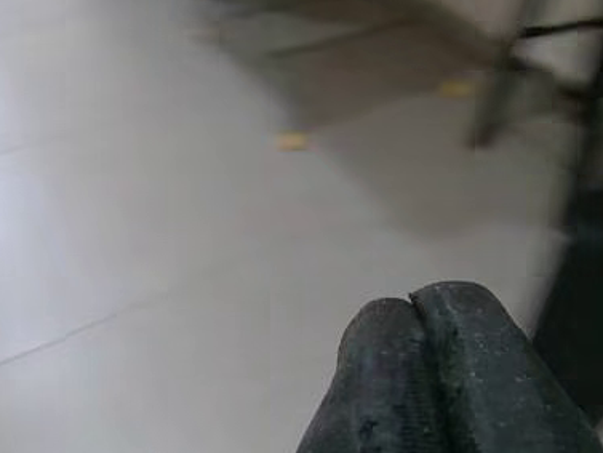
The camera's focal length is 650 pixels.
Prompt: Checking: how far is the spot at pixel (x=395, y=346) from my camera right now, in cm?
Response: Approximately 7.5cm

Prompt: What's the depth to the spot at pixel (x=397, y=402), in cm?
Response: Approximately 6.6cm

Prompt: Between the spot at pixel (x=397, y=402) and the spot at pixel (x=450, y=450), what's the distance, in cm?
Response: Approximately 0.7cm

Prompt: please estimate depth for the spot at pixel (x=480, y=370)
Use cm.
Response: Approximately 6.7cm

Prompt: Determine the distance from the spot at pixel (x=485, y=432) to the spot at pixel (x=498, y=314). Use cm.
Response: Approximately 2.1cm

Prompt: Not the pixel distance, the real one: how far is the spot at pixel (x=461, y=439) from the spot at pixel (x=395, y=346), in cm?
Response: Approximately 1.5cm

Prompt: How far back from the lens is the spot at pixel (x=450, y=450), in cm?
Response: Approximately 6.3cm

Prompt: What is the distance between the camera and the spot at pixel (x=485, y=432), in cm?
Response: Approximately 6.1cm

